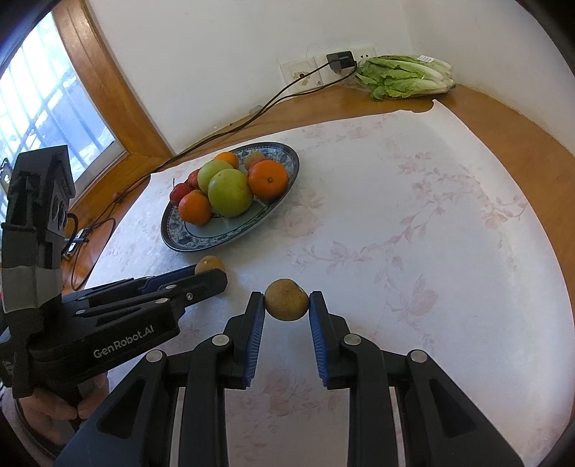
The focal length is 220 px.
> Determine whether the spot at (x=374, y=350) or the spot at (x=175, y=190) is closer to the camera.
spot at (x=374, y=350)
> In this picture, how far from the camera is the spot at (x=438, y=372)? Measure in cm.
5.5
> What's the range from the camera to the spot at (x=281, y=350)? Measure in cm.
12.9
